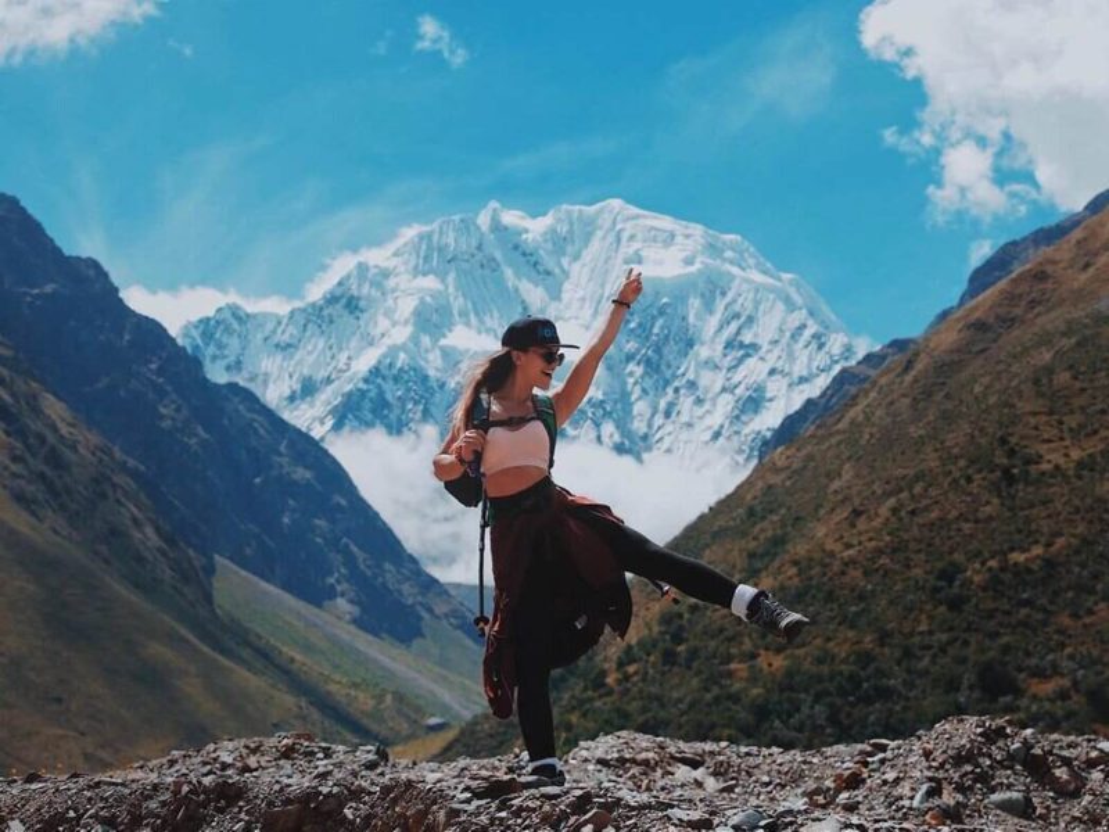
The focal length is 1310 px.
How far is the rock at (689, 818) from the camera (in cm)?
713.3
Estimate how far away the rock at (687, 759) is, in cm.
1312.9
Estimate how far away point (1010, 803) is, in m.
9.844
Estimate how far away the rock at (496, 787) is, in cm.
789.1
